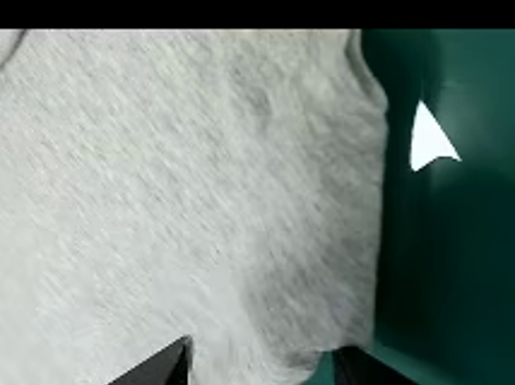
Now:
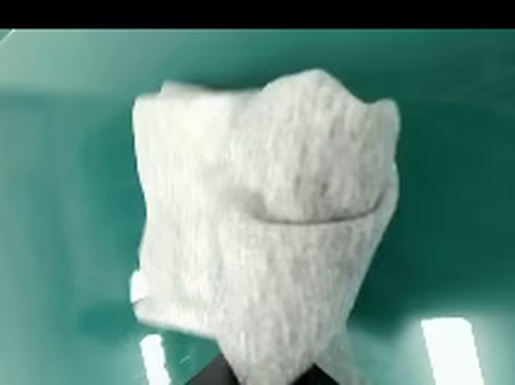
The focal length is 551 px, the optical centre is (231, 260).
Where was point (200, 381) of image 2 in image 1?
on the gripper
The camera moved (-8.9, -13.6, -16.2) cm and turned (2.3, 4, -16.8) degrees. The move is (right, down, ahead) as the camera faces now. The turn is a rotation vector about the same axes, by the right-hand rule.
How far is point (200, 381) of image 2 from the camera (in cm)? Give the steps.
Match in image 1: it moves with the camera, so can't triangulate
Depth by eye ≈ 15.6 cm
